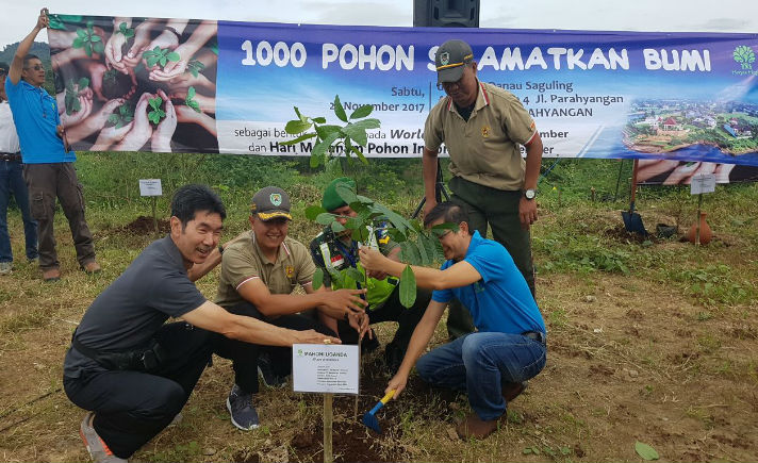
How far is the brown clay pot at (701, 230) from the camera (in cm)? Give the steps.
Edges: (706, 212), (686, 239)
Physical size: about 34.5 cm
Apparent size = sqrt((706 - 686)^2 + (239 - 212)^2) = 34 px
Focal length: about 550 px
Distance from the camera = focal length * physical size / apparent size = 550 * 34.5 / 34 = 558.1 cm
